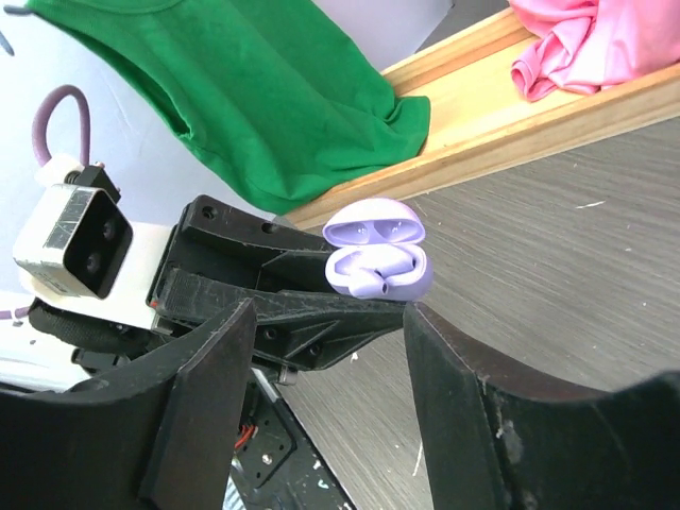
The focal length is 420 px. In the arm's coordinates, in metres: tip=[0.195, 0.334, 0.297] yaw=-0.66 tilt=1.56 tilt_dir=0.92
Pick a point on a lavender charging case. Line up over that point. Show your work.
Lavender charging case: at (376, 233)
Where the gripper would land: (525, 469)
Offset right in the picture ≈ 0.012 m, after correcting for the viewing angle (in raw pixels, the point is left of the landing spot)
Offset up in the picture ≈ 0.048 m
Picture right, in the arm's axes = (cos(yaw), sin(yaw)) = (cos(-0.66), sin(-0.66)) = (0.790, -0.613)
Picture up, in the arm's axes = (-sin(yaw), cos(yaw)) = (0.613, 0.790)
Move = offset right × picture right + offset up × picture up = 0.012 × (0.790, -0.613) + 0.048 × (0.613, 0.790) = (0.039, 0.031) m
Target = tip + move = (0.195, 0.334) + (0.039, 0.031) = (0.234, 0.365) m
Length of the move = √(0.039² + 0.031²) = 0.050 m
Lined up to begin with (within 0.02 m)? 0.050 ≥ 0.02, so no
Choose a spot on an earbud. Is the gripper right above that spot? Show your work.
Earbud: at (367, 284)
Where the gripper would land: (525, 469)
Offset right in the picture ≈ 0.003 m
Offset up in the picture ≈ 0.026 m
Picture right, in the arm's axes = (cos(yaw), sin(yaw)) = (cos(-0.66), sin(-0.66)) = (0.790, -0.613)
Picture up, in the arm's axes = (-sin(yaw), cos(yaw)) = (0.613, 0.790)
Move = offset right × picture right + offset up × picture up = 0.003 × (0.790, -0.613) + 0.026 × (0.613, 0.790) = (0.018, 0.019) m
Target = tip + move = (0.195, 0.334) + (0.018, 0.019) = (0.213, 0.353) m
Length of the move = √(0.018² + 0.019²) = 0.026 m
Lined up (within 0.02 m)? 0.026 ≥ 0.02, so no
